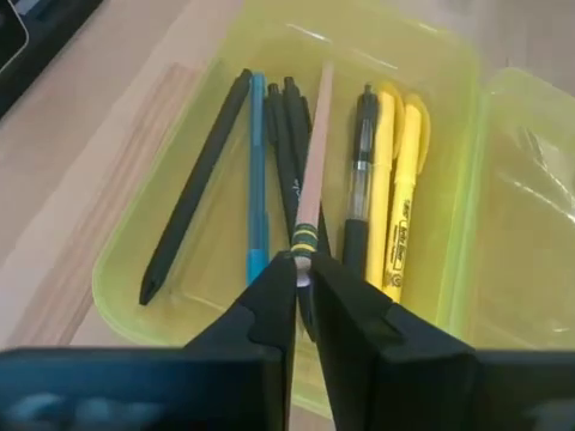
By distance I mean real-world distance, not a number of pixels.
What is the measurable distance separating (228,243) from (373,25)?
159mm

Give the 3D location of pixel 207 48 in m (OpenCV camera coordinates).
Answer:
(-0.050, -0.105, 0.242)

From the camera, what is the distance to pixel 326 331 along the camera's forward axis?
87mm

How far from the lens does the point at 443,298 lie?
205 mm

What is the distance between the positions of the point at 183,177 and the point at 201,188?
0.013 m

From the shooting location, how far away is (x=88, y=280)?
17.3 centimetres

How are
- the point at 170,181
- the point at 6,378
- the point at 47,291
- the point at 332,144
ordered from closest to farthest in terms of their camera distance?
1. the point at 6,378
2. the point at 47,291
3. the point at 170,181
4. the point at 332,144

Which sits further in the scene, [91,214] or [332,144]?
[332,144]

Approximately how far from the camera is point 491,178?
0.244m

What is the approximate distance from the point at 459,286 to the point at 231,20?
0.215 meters

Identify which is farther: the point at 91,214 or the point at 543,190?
the point at 543,190

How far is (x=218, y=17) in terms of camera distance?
0.834 ft

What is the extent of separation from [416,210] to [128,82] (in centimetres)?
18.0

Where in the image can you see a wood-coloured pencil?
[313,144]

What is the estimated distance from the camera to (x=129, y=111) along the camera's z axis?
0.212m

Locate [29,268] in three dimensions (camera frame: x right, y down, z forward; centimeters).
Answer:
(-11.8, 2.4, 17.0)

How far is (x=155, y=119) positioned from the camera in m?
0.214

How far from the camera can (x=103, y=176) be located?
0.194 metres
